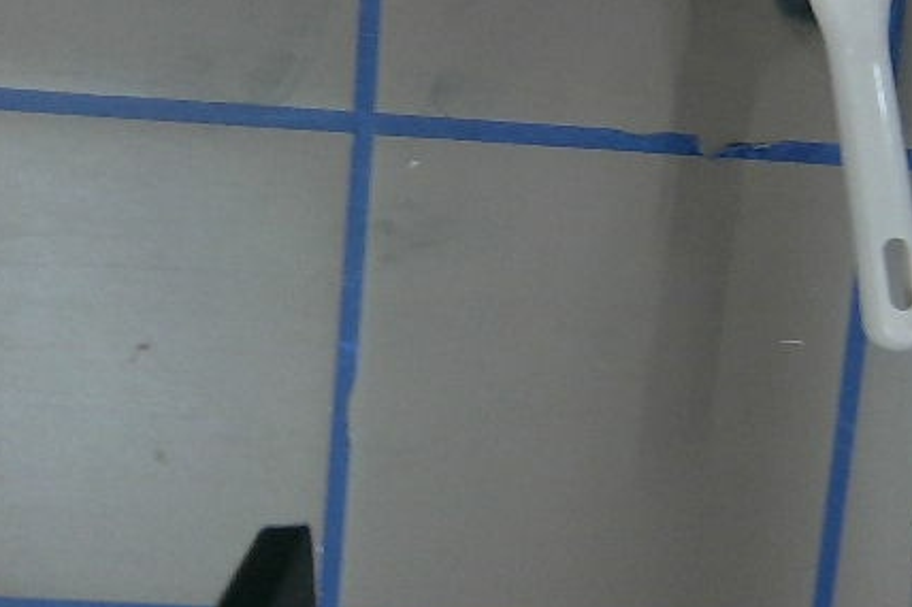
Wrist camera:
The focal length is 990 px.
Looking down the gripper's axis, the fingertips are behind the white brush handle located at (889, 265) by 0.235 metres.
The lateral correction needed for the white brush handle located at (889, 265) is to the right.
